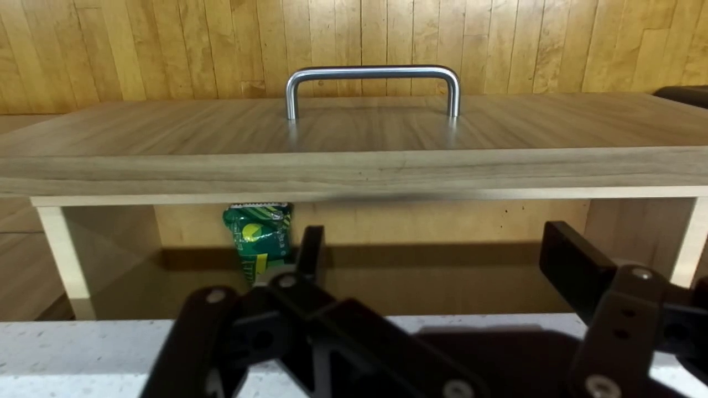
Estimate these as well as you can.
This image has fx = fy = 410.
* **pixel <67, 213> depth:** 222 mm.
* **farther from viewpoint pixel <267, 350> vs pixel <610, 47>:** Pixel <610, 47>.
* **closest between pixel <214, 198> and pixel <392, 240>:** Pixel <214, 198>.
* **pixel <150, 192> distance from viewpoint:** 200 mm.
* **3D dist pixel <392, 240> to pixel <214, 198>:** 152 mm.
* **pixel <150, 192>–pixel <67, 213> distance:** 62 mm.
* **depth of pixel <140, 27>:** 920 mm.
